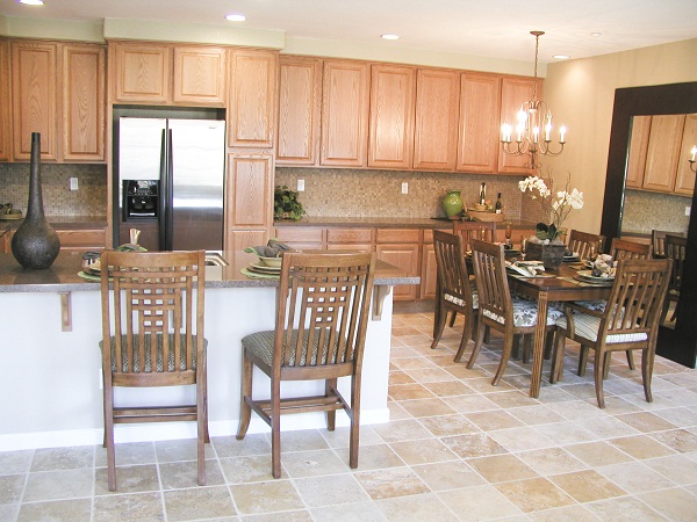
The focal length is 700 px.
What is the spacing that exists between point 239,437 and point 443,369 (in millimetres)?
1802

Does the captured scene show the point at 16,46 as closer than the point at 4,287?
No

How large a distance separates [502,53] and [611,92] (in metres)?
1.06

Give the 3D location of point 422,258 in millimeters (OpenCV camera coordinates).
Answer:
(692, -27, 6605)

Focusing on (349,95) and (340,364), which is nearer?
(340,364)

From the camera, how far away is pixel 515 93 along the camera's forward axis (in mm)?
6918

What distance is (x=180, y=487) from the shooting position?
3018 millimetres

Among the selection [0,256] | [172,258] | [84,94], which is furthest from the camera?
[84,94]

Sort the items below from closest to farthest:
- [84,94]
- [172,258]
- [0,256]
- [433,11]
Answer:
1. [172,258]
2. [0,256]
3. [433,11]
4. [84,94]

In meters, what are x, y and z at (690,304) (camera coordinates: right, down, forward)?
(2.54, 0.32, 5.22)

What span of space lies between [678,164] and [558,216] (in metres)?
1.22

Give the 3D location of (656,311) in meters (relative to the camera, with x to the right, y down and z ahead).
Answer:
(1.91, 0.31, 4.35)

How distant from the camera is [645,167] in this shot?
5.71m

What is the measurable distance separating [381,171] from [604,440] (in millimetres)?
3836

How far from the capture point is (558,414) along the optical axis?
4.11m

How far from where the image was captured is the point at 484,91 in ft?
22.3

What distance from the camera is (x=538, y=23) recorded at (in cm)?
507

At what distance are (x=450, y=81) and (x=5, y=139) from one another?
3930 millimetres

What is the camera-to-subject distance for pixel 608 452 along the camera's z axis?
3600 millimetres

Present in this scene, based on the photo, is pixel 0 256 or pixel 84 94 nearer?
pixel 0 256

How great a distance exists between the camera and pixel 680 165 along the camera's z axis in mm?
5293

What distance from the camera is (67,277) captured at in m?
3.19

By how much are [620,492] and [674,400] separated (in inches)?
60.6
